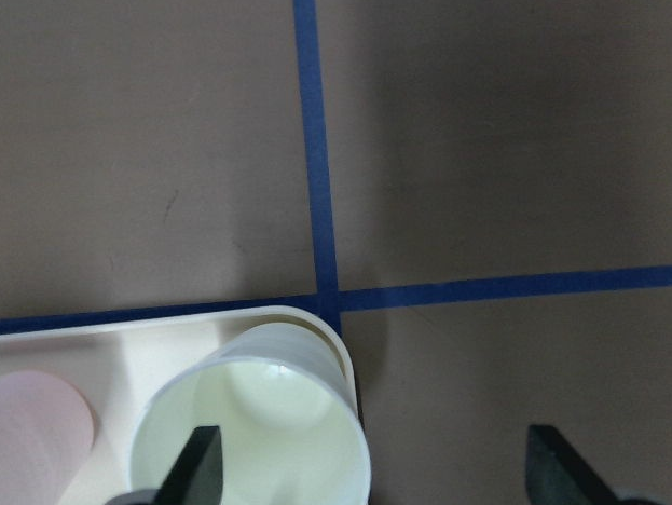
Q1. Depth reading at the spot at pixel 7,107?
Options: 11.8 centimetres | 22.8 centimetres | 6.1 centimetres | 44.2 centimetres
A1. 22.8 centimetres

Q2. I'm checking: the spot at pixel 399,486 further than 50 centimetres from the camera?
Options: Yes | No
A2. No

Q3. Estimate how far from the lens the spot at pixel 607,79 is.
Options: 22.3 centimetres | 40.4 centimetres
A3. 22.3 centimetres

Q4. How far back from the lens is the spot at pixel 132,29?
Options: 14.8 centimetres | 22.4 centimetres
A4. 22.4 centimetres

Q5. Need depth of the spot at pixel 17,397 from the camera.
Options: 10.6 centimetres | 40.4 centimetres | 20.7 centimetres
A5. 20.7 centimetres

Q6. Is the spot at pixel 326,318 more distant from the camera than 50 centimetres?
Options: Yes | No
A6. No

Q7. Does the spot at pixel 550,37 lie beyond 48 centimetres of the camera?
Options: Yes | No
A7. No

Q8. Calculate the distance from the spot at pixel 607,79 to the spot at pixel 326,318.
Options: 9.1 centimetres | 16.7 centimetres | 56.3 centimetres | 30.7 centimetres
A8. 16.7 centimetres

